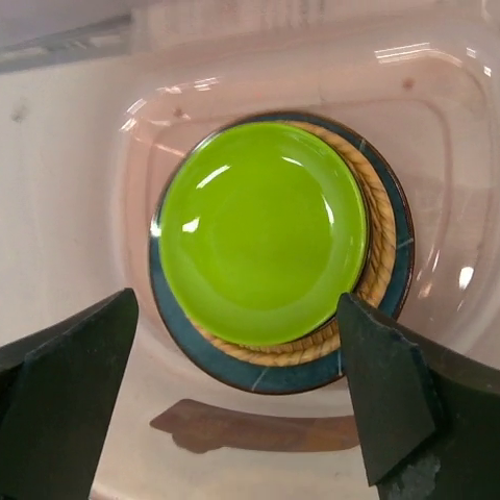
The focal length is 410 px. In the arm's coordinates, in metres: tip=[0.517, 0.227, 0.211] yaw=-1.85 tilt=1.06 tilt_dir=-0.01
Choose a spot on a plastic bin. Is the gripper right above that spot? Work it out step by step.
Plastic bin: pixel (34, 208)
Going straight down, the gripper lands at: (328, 302)
Gap right in the image ≈ -0.358 m
Gap up in the image ≈ 0.106 m
Image right, in the arm's axes = (cos(yaw), sin(yaw)) = (cos(-1.85), sin(-1.85)) = (-0.276, -0.961)
Image up, in the arm's axes = (-sin(yaw), cos(yaw)) = (0.961, -0.276)
Move = gap right · image right + gap up · image up = -0.358 · (-0.276, -0.961) + 0.106 · (0.961, -0.276) = (0.201, 0.315) m
Goal = tip + move = (0.517, 0.227) + (0.201, 0.315) = (0.718, 0.542) m
Length of the move = √(0.201² + 0.315²) = 0.374 m
Lined up (within 0.02 m)? 0.374 ≥ 0.02, so no
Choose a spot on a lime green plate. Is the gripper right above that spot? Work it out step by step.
Lime green plate: pixel (265, 231)
Going straight down, the gripper lands at: (328, 302)
Gap right in the image ≈ -0.046 m
Gap up in the image ≈ 0.050 m
Image right, in the arm's axes = (cos(yaw), sin(yaw)) = (cos(-1.85), sin(-1.85)) = (-0.276, -0.961)
Image up, in the arm's axes = (-sin(yaw), cos(yaw)) = (0.961, -0.276)
Move = gap right · image right + gap up · image up = -0.046 · (-0.276, -0.961) + 0.050 · (0.961, -0.276) = (0.061, 0.030) m
Goal = tip + move = (0.517, 0.227) + (0.061, 0.030) = (0.578, 0.257) m
Length of the move = √(0.061² + 0.030²) = 0.068 m
Lined up (within 0.02 m)? 0.068 ≥ 0.02, so no
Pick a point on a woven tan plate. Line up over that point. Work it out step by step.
Woven tan plate: pixel (378, 266)
Going straight down, the gripper lands at: (328, 302)
Gap right in the image ≈ 0.030 m
Gap up in the image ≈ 0.024 m
Image right, in the arm's axes = (cos(yaw), sin(yaw)) = (cos(-1.85), sin(-1.85)) = (-0.276, -0.961)
Image up, in the arm's axes = (-sin(yaw), cos(yaw)) = (0.961, -0.276)
Move = gap right · image right + gap up · image up = 0.030 · (-0.276, -0.961) + 0.024 · (0.961, -0.276) = (0.015, -0.035) m
Goal = tip + move = (0.517, 0.227) + (0.015, -0.035) = (0.532, 0.192) m
Length of the move = √(0.015² + (-0.035)²) = 0.038 m
Lined up before the move (within 0.02 m)? 0.038 ≥ 0.02, so no
